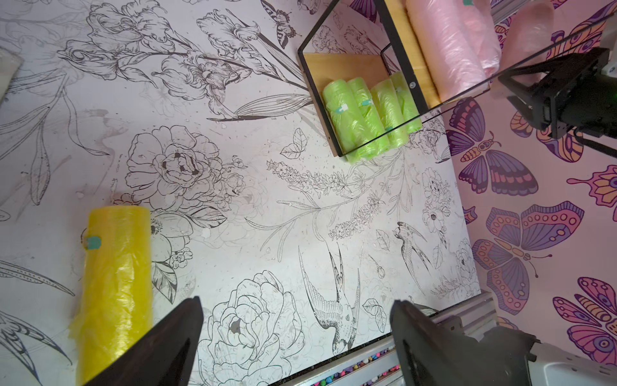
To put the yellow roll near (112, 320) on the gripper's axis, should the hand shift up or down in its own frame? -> Down
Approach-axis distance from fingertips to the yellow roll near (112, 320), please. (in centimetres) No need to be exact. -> 5 centimetres
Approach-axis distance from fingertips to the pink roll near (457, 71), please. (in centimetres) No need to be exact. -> 23 centimetres
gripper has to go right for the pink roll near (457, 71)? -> Yes
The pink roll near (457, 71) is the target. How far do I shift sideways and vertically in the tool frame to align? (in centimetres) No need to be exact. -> Right: 19 centimetres, up: 9 centimetres
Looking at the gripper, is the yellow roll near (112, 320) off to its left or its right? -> Left
